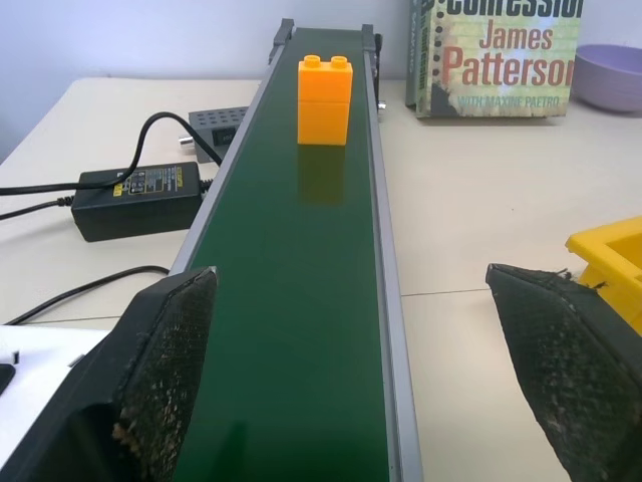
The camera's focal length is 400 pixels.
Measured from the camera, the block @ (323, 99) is 23.6 cm away.
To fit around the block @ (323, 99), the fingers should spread 3.2 cm.
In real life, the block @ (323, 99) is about 5.0 cm long.
